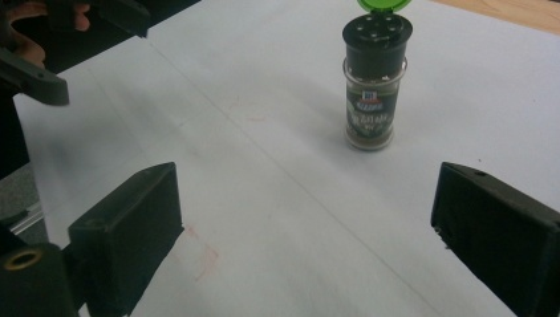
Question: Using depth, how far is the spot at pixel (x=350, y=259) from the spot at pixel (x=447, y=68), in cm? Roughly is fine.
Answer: 22 cm

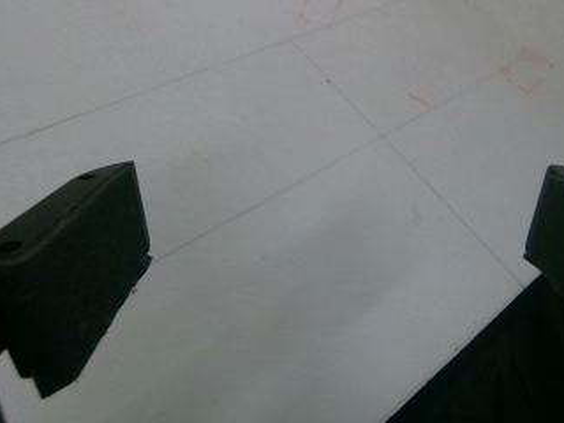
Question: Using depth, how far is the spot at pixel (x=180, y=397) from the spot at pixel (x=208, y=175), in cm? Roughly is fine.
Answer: 10 cm

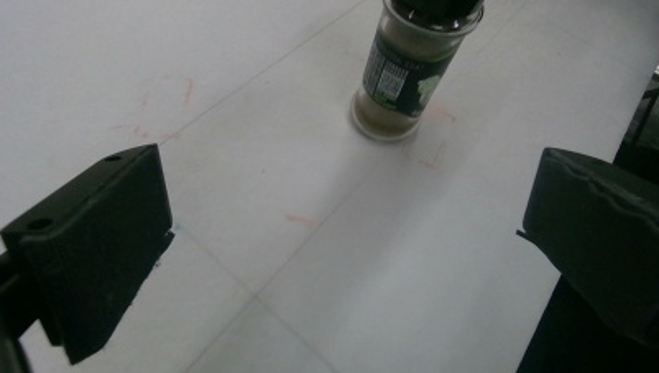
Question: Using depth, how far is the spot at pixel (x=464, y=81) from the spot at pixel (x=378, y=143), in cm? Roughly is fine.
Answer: 8 cm

